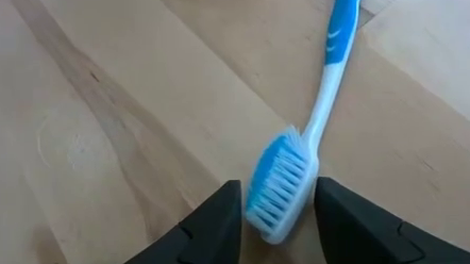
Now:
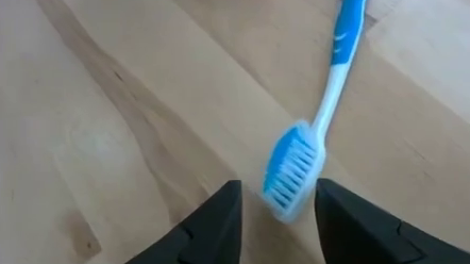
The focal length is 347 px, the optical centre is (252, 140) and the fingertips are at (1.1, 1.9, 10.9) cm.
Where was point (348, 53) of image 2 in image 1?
[343, 51]
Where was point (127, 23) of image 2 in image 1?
[106, 21]
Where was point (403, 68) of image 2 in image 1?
[404, 66]
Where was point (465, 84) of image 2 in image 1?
out of view
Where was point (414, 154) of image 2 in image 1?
[418, 162]
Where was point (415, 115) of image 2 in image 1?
[418, 118]
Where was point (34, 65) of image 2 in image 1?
[5, 67]
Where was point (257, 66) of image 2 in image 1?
[245, 65]
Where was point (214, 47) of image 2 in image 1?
[198, 45]
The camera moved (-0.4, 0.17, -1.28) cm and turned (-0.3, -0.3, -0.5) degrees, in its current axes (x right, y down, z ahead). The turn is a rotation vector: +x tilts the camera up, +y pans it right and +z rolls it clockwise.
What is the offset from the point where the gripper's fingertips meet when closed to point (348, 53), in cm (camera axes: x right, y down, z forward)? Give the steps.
Same point in image 1: (343, 51)
Lens distortion: small
With the camera's turn undone = (343, 51) rotated by (0.3, 0.3, 0.5) degrees = (346, 50)
Disparity in y = 50 - 53 = -3 px, too small to triangulate
Depth by eye ≈ 14.2 cm
Right of the camera = (x - centre x) * depth / focal length = (348 - 252) * 14.2 / 347 = 3.9 cm
Down from the camera = (y - centre y) * depth / focal length = (53 - 140) * 14.2 / 347 = -3.6 cm
From the fingertips = (right, down, depth) - fingertips = (3.9, -3.6, 14.2) - (1.1, 1.9, 10.9) = (2.8, -5.5, 3.3) cm
Would closing now pinch that exact spot? no
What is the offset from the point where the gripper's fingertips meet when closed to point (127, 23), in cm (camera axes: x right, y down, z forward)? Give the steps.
Same point in image 1: (106, 21)
Lens distortion: small
With the camera's turn undone = (106, 21) rotated by (0.3, 0.3, 0.5) degrees = (109, 18)
Disparity in x = 109 - 127 = -18 px
Pixels from centre = 109 - 252 = -143 px
Depth = (focal length * move right - pixels from centre * move ahead) / disparity = (347 * (-0.4) - (-143) * (-1.28)) / (-18) = (-138.8 - 183.04) / (-18) = -321.84 / (-18) = 17.9 cm
Right of the camera = (x - centre x) * depth / focal length = (127 - 252) * 17.9 / 347 = -6.4 cm
Down from the camera = (y - centre y) * depth / focal length = (23 - 140) * 17.9 / 347 = -6.0 cm
From the fingertips = (right, down, depth) - fingertips = (-6.4, -6.0, 17.9) - (1.1, 1.9, 10.9) = (-7.5, -7.9, 7.0) cm
Would closing now pinch that exact spot? no
